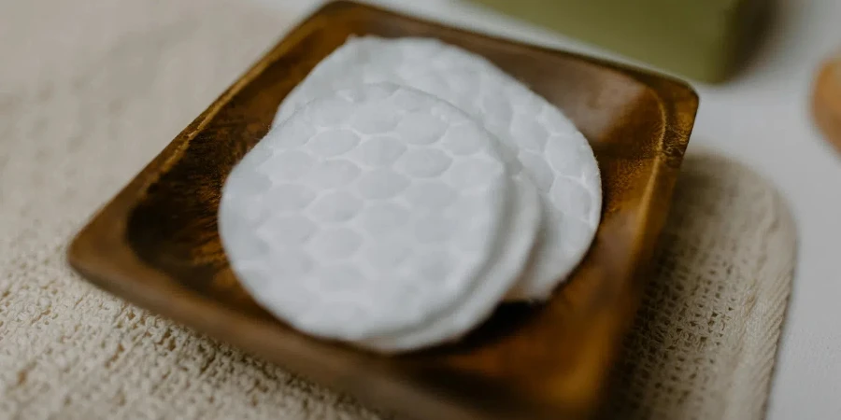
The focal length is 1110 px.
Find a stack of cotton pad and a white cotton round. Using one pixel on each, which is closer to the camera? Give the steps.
Stack of cotton pad: at (407, 197), depth: about 19.2 cm
White cotton round: at (505, 120), depth: about 21.3 cm
Comparison: 19.2 < 21.3
Answer: stack of cotton pad
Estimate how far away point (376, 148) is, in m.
0.20
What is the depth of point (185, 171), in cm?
20.4
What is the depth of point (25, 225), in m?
0.23
